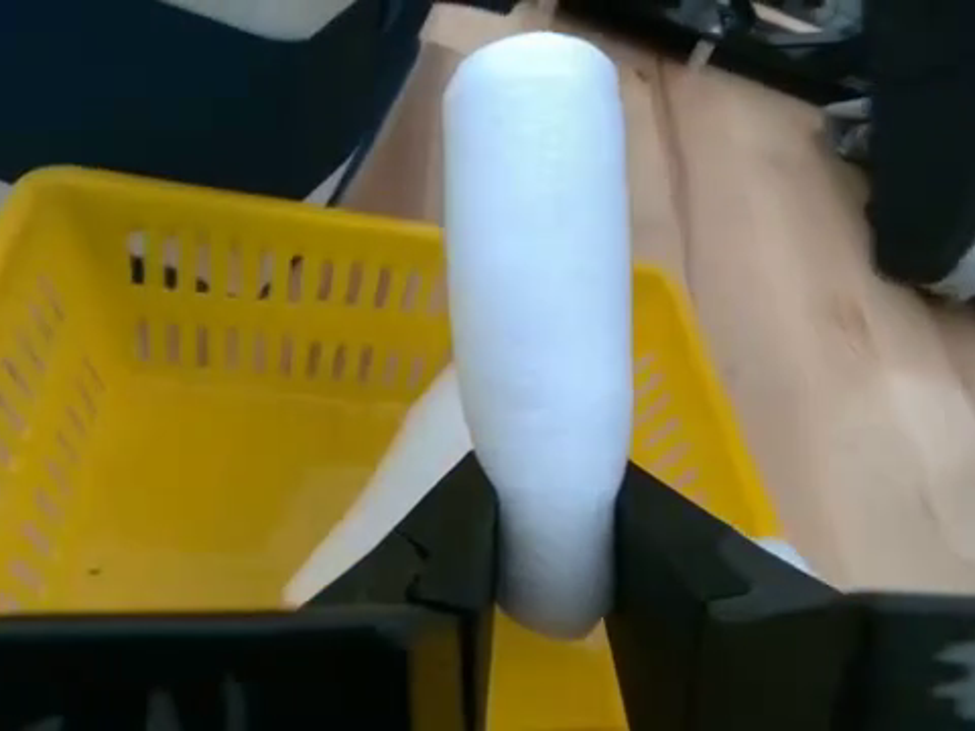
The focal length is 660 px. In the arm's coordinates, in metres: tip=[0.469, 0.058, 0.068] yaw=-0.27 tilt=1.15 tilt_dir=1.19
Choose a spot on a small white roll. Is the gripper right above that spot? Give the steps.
Small white roll: at (537, 206)
Spot straight below the gripper: (537, 485)
Error right in the image ≈ -0.013 m
Error up in the image ≈ 0.010 m
Image right, in the arm's axes = (cos(yaw), sin(yaw)) = (cos(-0.27), sin(-0.27)) = (0.964, -0.267)
Image up, in the arm's axes = (-sin(yaw), cos(yaw)) = (0.267, 0.964)
Move = error right × image right + error up × image up = -0.013 × (0.964, -0.267) + 0.010 × (0.267, 0.964) = (-0.010, 0.013) m
Goal = tip + move = (0.469, 0.058) + (-0.010, 0.013) = (0.459, 0.071) m
Distance to move = √((-0.010)² + 0.013²) = 0.016 m
Lined up (within 0.02 m)? 0.016 < 0.02, so yes
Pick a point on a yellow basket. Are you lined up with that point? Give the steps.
Yellow basket: at (183, 354)
Spot straight below the gripper: (537, 485)
Error right in the image ≈ -0.077 m
Error up in the image ≈ 0.058 m
Image right, in the arm's axes = (cos(yaw), sin(yaw)) = (cos(-0.27), sin(-0.27)) = (0.964, -0.267)
Image up, in the arm's axes = (-sin(yaw), cos(yaw)) = (0.267, 0.964)
Move = error right × image right + error up × image up = -0.077 × (0.964, -0.267) + 0.058 × (0.267, 0.964) = (-0.059, 0.076) m
Goal = tip + move = (0.469, 0.058) + (-0.059, 0.076) = (0.410, 0.134) m
Distance to move = √((-0.059)² + 0.076²) = 0.096 m
Lined up (within 0.02 m)? 0.096 ≥ 0.02, so no
